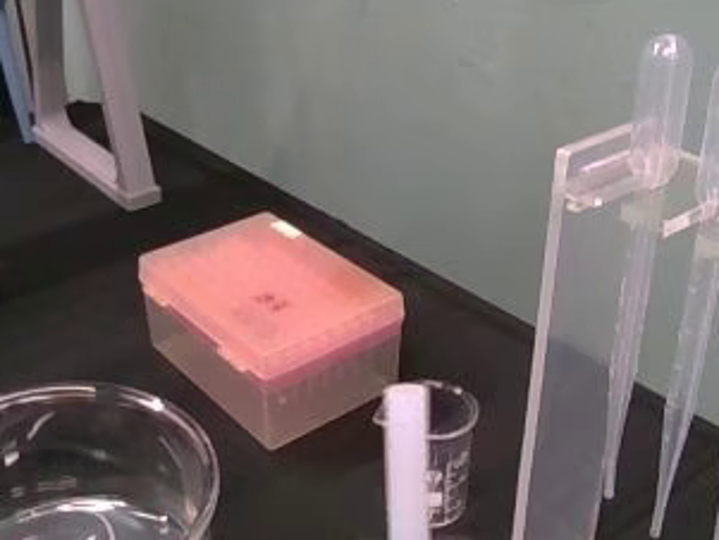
Q: So how far away from us is the pink tip box in this picture?
A: 427 millimetres
Q: For a two-finger grasp, how wide is the pink tip box?
A: 129 millimetres
